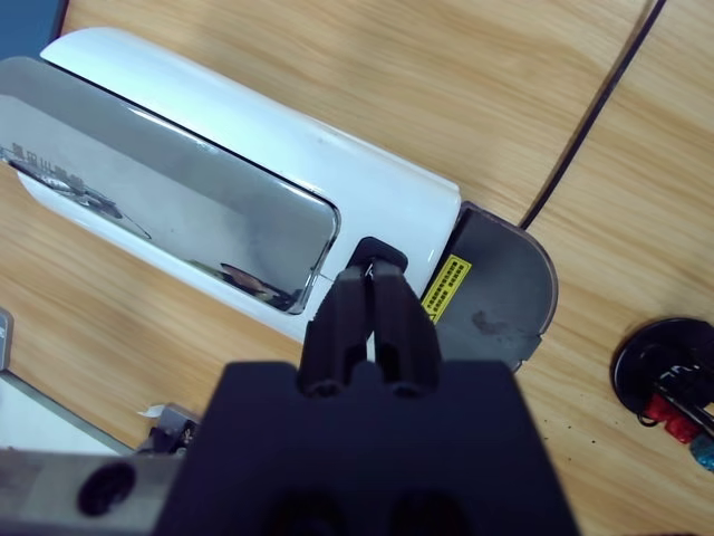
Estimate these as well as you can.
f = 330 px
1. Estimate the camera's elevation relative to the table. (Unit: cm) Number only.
34.3
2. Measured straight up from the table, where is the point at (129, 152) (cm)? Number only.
22.3
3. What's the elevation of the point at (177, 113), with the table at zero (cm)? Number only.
21.6
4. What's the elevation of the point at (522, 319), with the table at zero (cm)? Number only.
16.9
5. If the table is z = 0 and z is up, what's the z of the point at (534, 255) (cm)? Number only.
16.9
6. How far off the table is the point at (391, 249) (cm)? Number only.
21.6
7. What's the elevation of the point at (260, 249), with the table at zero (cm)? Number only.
22.2
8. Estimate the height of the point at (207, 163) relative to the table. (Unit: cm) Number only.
22.0
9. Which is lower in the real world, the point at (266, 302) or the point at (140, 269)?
point at (140, 269)
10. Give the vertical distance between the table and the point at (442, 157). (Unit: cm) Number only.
0.0
